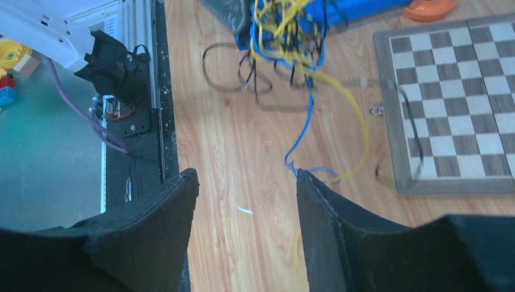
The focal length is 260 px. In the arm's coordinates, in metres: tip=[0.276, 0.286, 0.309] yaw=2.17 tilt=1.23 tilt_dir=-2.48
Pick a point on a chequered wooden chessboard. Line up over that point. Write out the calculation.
Chequered wooden chessboard: at (449, 63)
Spot straight below the gripper: (286, 217)
Error right in the picture ≈ 0.276 m
Error up in the picture ≈ 0.230 m
Picture right, in the arm's axes = (cos(yaw), sin(yaw)) = (cos(2.17), sin(2.17)) = (-0.564, 0.826)
Picture up, in the arm's axes = (-sin(yaw), cos(yaw)) = (-0.826, -0.564)
Move = error right · picture right + error up · picture up = 0.276 · (-0.564, 0.826) + 0.230 · (-0.826, -0.564) = (-0.346, 0.098) m
Target = tip + move = (0.276, 0.286) + (-0.346, 0.098) = (-0.070, 0.384) m
Length of the move = √((-0.346)² + 0.098²) = 0.360 m
Already lined up (within 0.02 m)? 0.360 ≥ 0.02, so no
